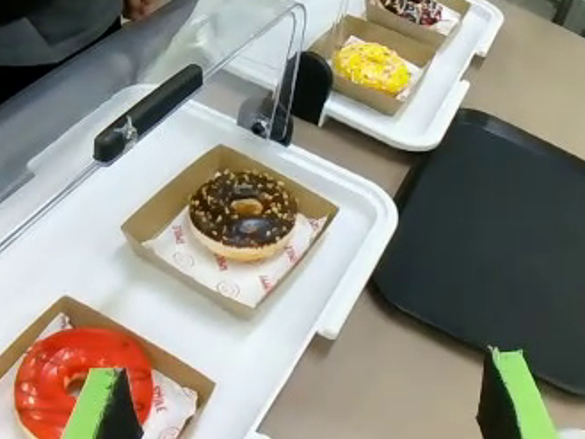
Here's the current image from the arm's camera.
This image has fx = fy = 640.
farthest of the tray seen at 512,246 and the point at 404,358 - The tray seen at 512,246.
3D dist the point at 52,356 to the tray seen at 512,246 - 44.6 centimetres.
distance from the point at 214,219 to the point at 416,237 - 20.0 centimetres.
